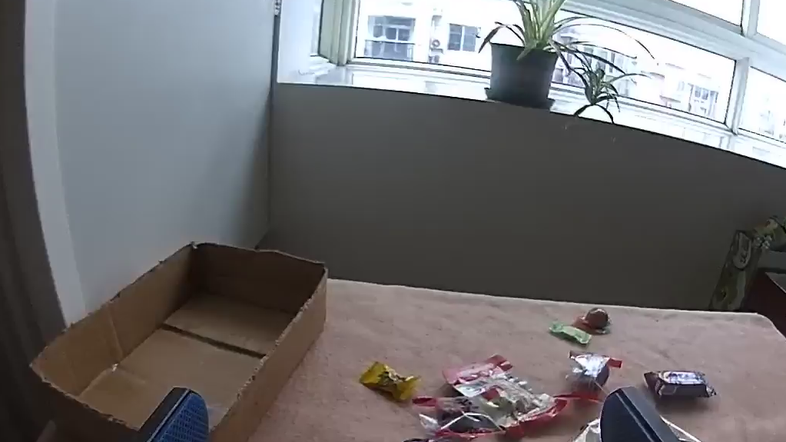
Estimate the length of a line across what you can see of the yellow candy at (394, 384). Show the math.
True span ≈ 5.0 cm
Edges: (363, 371), (415, 393)
Span in the image = √((415 - 363)² + (393 - 371)²) = 56 px
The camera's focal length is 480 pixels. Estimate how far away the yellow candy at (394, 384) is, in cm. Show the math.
Distance from the camera = focal length · true span / span in the image = 480 · 5.0 / 56 = 42.9 cm
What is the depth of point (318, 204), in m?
0.953
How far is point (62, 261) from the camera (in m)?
0.317
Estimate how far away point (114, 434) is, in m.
0.245
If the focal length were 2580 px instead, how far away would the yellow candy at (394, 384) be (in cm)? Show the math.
Distance from the camera = focal length · true span / span in the image = 2580 · 5.0 / 56 = 230.4 cm
